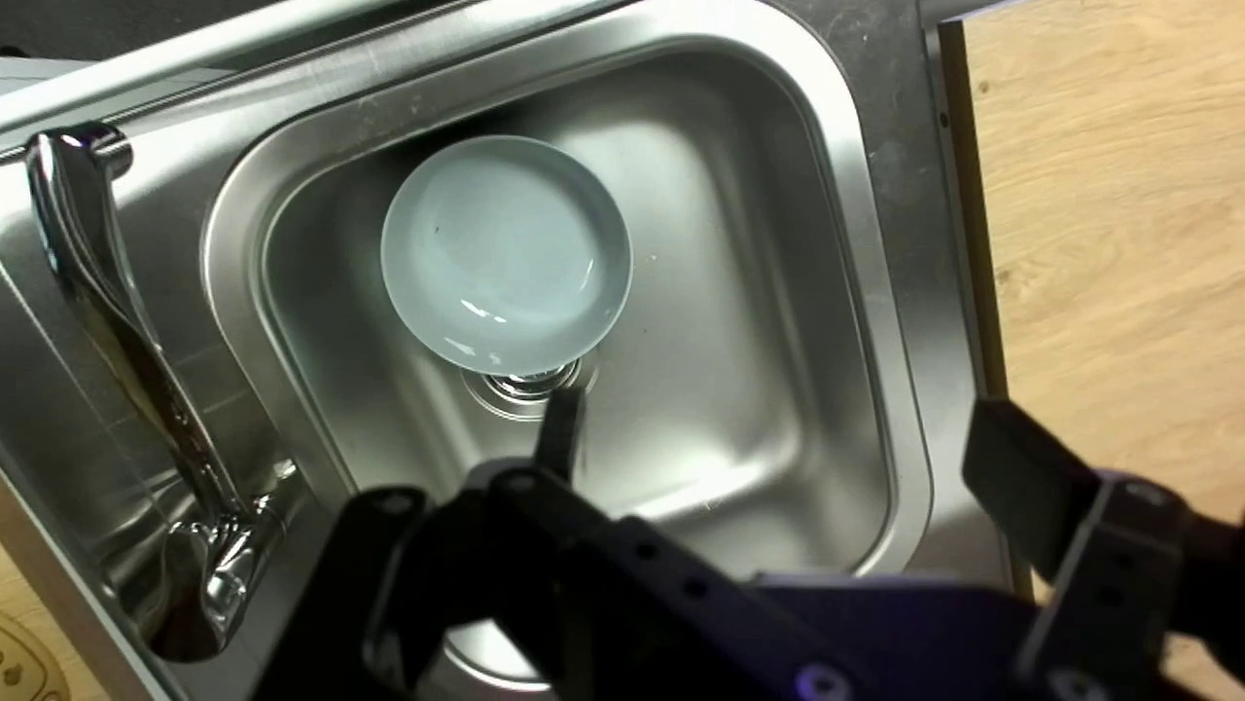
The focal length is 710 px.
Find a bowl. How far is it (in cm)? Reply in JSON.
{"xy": [506, 254], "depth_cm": 55.9}
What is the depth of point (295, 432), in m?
0.511
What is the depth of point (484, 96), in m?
0.436
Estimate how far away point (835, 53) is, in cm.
45.9
